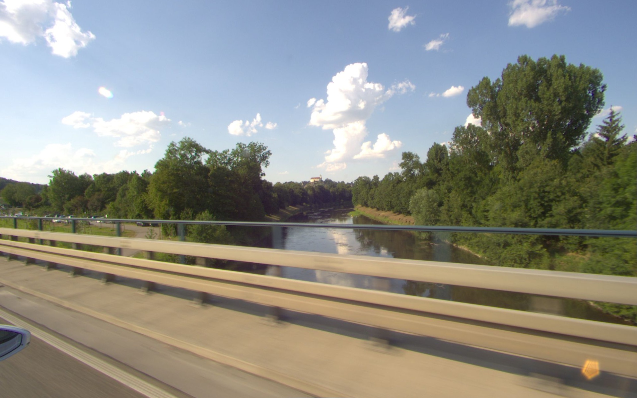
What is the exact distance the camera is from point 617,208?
3076 cm

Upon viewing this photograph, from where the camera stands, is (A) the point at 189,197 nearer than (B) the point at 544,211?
No

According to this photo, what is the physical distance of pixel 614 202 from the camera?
30.3 meters

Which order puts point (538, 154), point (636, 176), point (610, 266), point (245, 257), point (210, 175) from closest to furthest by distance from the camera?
point (245, 257) → point (610, 266) → point (636, 176) → point (538, 154) → point (210, 175)

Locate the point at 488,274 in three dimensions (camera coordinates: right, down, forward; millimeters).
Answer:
(25360, 10070, 48834)

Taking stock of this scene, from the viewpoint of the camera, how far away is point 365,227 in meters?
4.24

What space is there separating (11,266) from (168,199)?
206 feet

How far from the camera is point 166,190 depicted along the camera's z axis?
6768 centimetres

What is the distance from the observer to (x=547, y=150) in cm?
5962

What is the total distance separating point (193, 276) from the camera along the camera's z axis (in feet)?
139

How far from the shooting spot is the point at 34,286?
6.01m

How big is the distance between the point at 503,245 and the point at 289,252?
4772cm

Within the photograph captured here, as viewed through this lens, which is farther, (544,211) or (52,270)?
(544,211)

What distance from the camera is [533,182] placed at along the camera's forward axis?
47.6m

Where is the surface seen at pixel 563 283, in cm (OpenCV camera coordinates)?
(2697, 828, 3588)

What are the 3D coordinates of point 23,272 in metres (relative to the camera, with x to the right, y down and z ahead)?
(-6.54, 1.42, 7.20)

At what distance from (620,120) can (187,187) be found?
7486 centimetres

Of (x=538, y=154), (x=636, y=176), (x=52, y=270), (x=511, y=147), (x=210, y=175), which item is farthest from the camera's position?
(x=210, y=175)

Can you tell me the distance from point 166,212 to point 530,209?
63.8 meters

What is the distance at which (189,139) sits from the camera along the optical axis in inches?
2865

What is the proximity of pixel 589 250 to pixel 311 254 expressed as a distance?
48.4m

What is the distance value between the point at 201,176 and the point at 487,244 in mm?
58557
